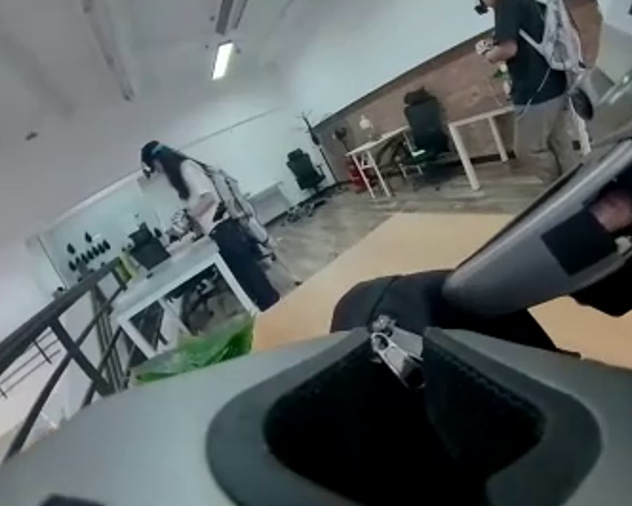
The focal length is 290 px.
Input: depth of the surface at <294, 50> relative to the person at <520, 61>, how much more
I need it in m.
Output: Approximately 3.29m.
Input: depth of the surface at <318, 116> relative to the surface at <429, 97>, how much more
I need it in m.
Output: Approximately 2.03m.
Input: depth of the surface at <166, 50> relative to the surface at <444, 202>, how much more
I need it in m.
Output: Approximately 1.09m.
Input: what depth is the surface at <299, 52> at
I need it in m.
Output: Approximately 4.21m.
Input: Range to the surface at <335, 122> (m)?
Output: Approximately 4.55m.
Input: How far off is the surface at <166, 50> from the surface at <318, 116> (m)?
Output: Approximately 2.75m.
